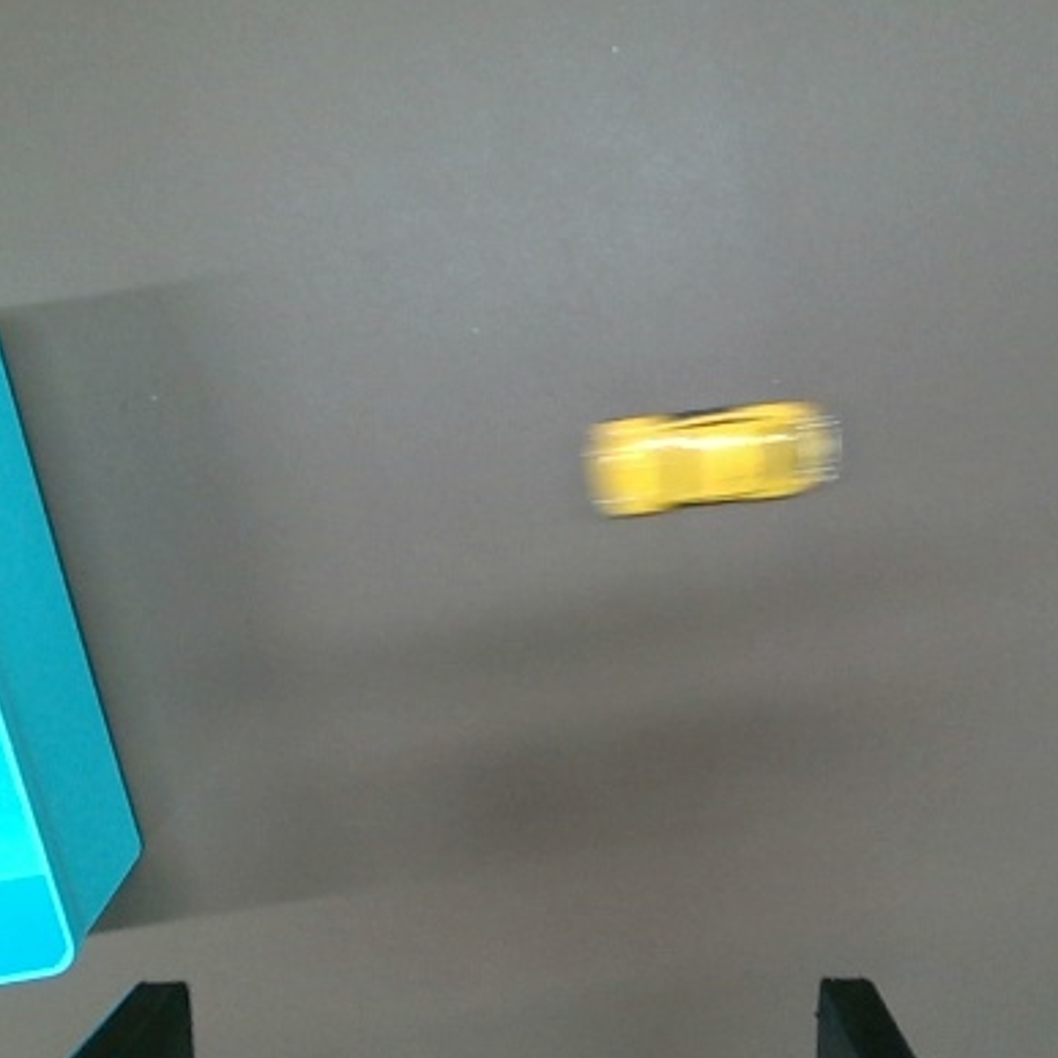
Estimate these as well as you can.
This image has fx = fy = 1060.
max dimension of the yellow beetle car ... 0.13 metres
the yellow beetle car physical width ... 0.05 metres
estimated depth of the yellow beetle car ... 0.52 metres
